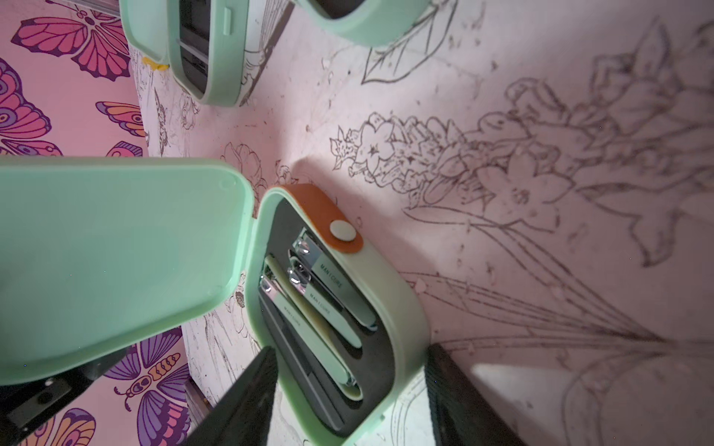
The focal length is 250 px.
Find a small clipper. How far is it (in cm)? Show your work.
Position in the image: (325, 271)
Endpoints: (296, 238), (376, 329)
Apparent span = √((376 − 296)² + (329 − 238)²) = 121 px
Real span ≈ 5.2 cm
Distance = focal length × real span ÷ apparent span = 250 × 5.2 ÷ 121 = 10.7 cm
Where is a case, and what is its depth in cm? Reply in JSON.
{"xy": [135, 239], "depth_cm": 11.9}
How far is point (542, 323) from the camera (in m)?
0.07
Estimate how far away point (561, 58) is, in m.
0.06
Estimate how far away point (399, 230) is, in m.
0.10
